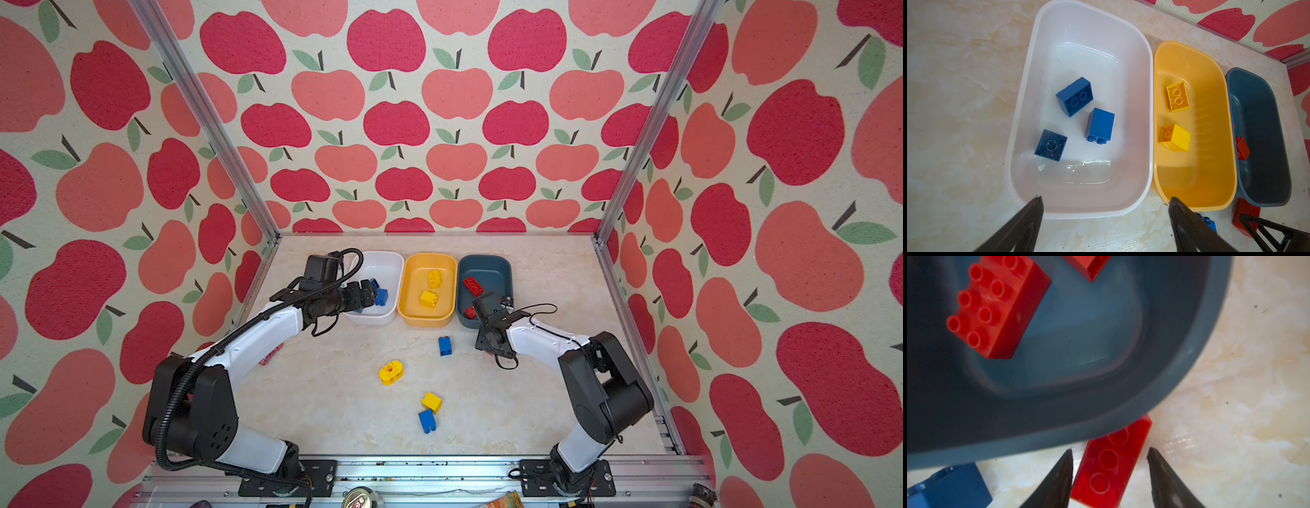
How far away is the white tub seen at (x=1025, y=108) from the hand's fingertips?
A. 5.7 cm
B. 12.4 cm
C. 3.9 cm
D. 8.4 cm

B.

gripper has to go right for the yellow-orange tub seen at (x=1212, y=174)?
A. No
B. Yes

B.

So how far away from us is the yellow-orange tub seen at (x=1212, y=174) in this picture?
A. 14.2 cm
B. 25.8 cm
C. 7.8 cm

B.

